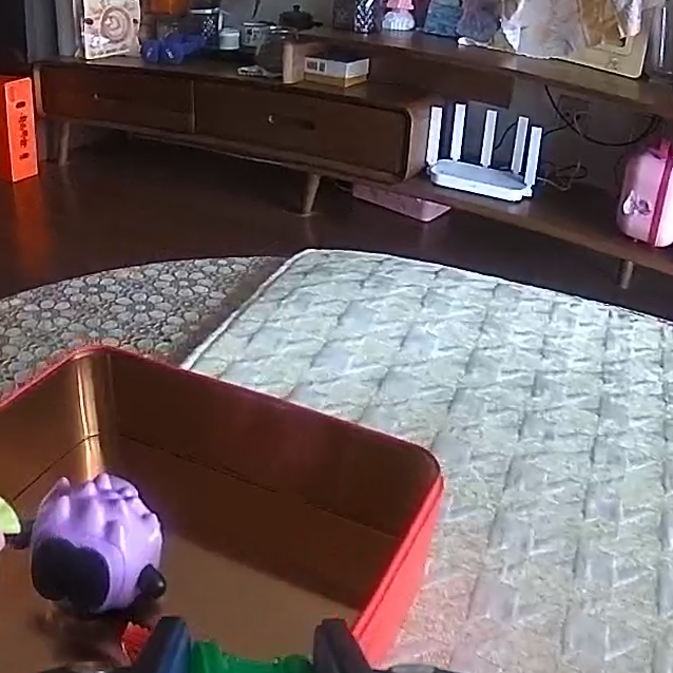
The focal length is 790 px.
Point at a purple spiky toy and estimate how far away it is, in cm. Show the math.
Position in the image: (98, 540)
Opposite edges: (91, 479), (101, 613)
Apparent size = √((101 − 91)² + (613 − 479)²) = 134 px
True size ≈ 5.2 cm
Distance from the camera = focal length × true size / apparent size = 790 × 5.2 / 134 = 30.7 cm
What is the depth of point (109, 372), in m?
0.372
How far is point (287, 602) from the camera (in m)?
0.323
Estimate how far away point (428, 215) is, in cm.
188.4
